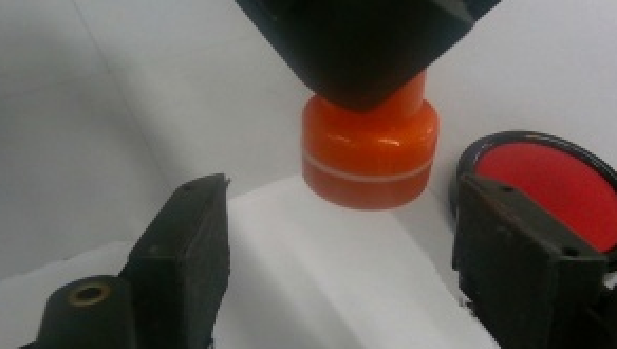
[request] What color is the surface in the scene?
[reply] White or light grey
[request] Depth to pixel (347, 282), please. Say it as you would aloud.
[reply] Fifteen centimetres
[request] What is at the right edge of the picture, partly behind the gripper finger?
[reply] It is a round red disc with a black rim, possibly an ink pad.
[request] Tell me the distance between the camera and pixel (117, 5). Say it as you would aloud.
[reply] Twenty-six centimetres
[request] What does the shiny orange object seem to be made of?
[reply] Glossy plastic
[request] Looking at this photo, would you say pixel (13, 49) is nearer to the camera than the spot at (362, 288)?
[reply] No
